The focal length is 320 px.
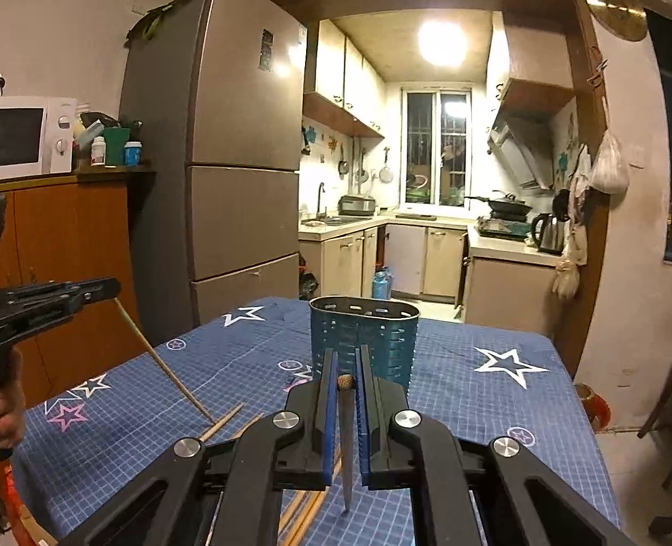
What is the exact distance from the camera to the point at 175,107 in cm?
83.1

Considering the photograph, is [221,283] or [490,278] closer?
[221,283]

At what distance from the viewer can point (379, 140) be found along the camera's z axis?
331.5 cm

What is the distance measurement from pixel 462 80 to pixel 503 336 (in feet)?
10.448

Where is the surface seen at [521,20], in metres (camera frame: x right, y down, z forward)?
(0.944, -1.302, 1.066)

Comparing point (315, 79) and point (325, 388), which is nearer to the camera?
point (325, 388)

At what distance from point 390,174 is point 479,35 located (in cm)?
182.7

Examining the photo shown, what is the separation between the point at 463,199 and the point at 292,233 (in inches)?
101.13

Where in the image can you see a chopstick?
[346,448]

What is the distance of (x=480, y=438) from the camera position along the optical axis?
347 millimetres

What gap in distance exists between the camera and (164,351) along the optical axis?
21.84 inches

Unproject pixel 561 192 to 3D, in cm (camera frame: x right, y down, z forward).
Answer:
(98.1, -35.1, 112.7)

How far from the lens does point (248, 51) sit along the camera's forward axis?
2.909 feet

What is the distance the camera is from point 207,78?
78.5 centimetres

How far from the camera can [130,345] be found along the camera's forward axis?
931 mm

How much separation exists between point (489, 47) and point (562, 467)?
278.7 centimetres

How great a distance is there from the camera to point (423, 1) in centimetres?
115.4

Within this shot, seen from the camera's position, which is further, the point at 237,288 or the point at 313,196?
the point at 313,196
